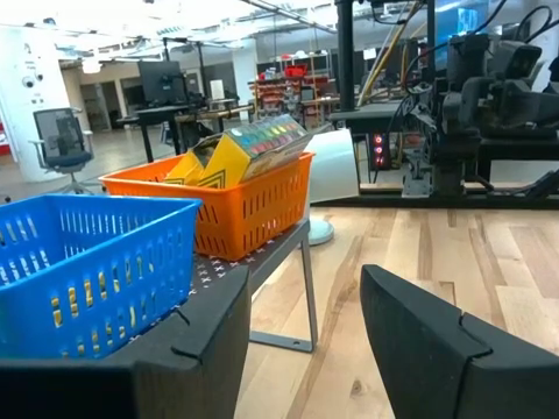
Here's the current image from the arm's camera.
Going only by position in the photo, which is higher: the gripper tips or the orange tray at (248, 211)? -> The orange tray at (248, 211)
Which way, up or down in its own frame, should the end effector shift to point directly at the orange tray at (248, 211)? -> Down
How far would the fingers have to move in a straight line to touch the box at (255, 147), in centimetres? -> 14.4cm
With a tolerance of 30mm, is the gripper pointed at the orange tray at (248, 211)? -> No
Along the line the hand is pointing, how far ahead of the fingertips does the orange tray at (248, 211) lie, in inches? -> 5.7in
